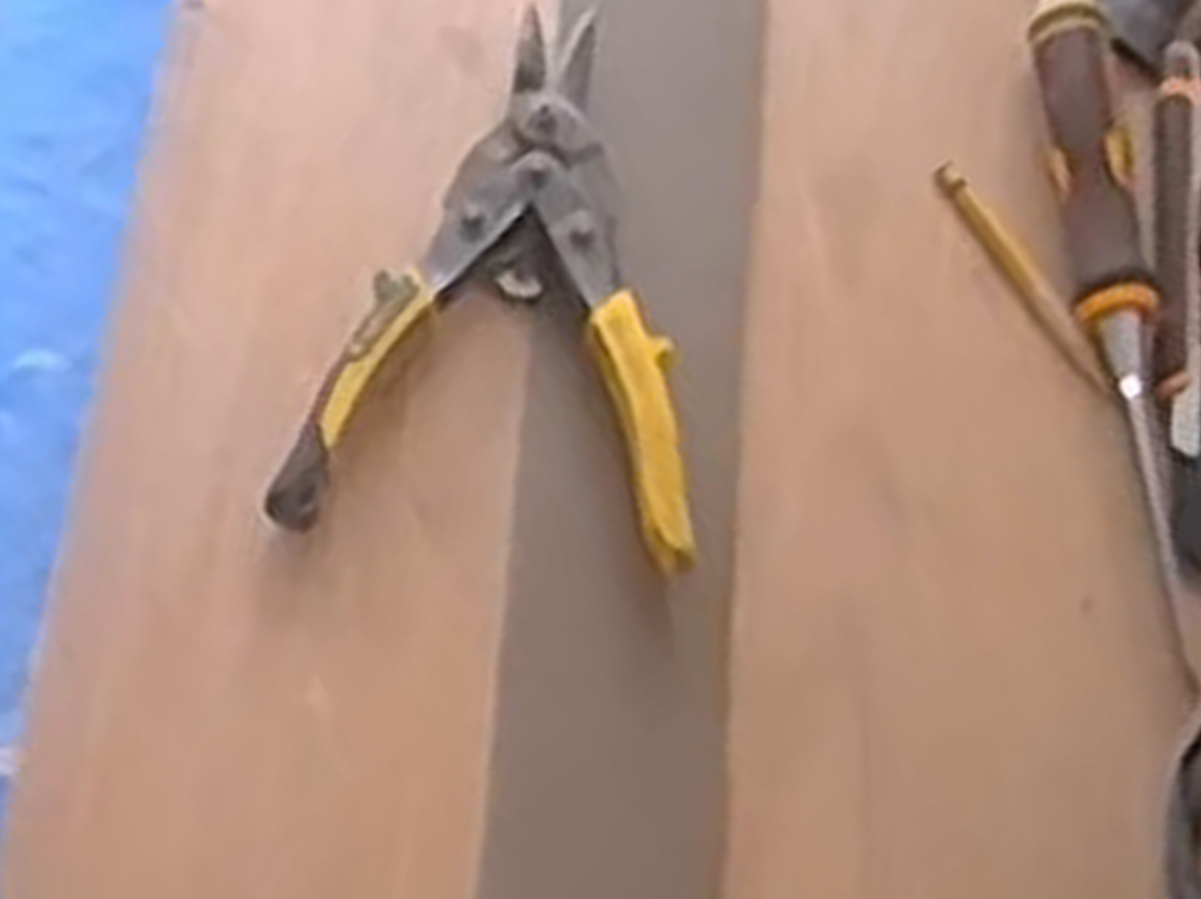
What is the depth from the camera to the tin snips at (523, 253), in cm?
83.4
